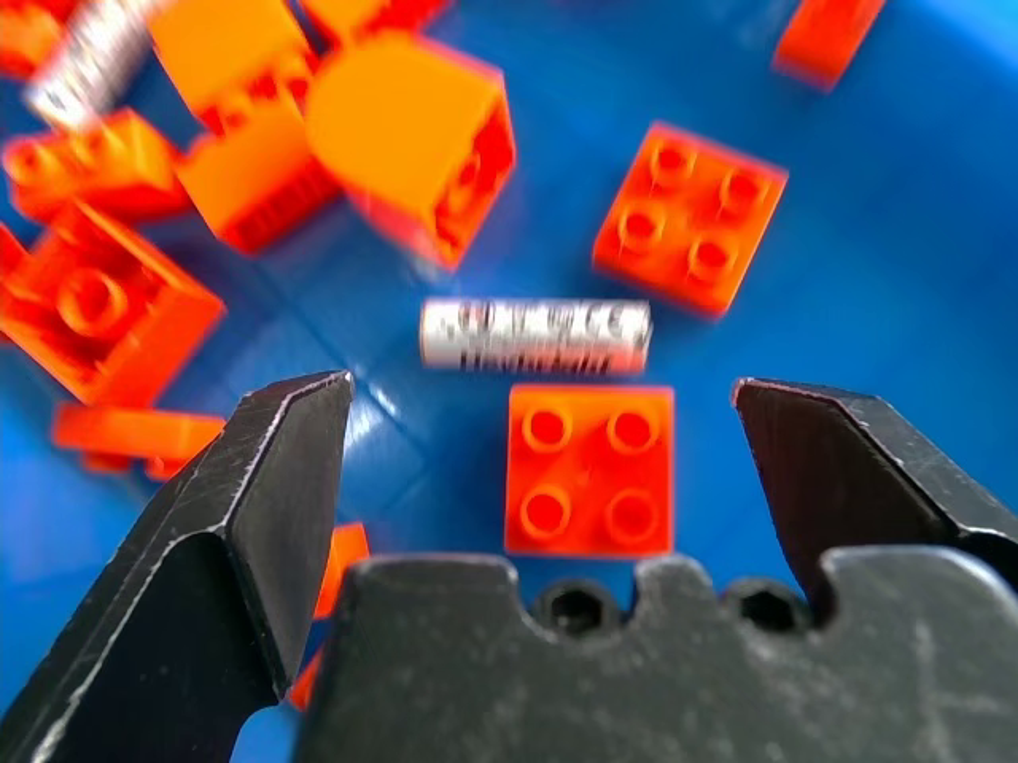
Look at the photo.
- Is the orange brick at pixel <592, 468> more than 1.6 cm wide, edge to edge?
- yep
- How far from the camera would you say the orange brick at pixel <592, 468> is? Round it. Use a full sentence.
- The distance between the lens and the orange brick at pixel <592, 468> is 0.12 m.
